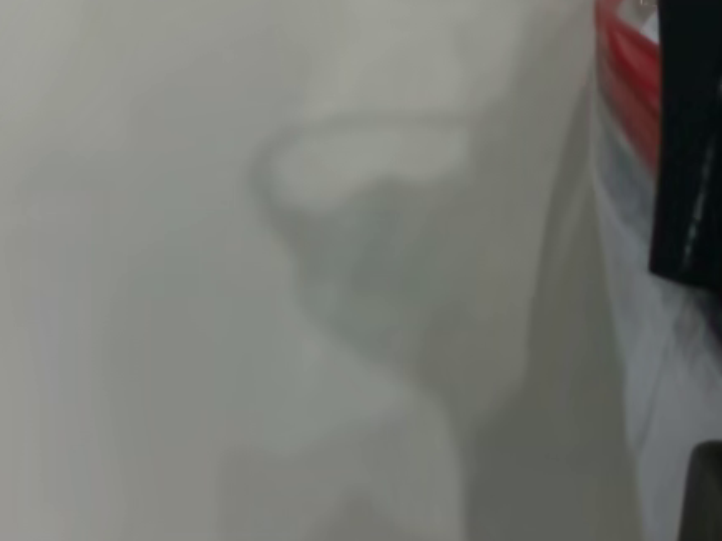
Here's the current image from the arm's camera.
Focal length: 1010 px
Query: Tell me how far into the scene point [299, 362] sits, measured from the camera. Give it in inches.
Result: ~11 inches
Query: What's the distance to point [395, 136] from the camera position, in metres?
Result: ~0.32 metres
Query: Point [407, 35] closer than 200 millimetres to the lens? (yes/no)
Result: No
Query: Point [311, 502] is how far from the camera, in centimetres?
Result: ~26 centimetres
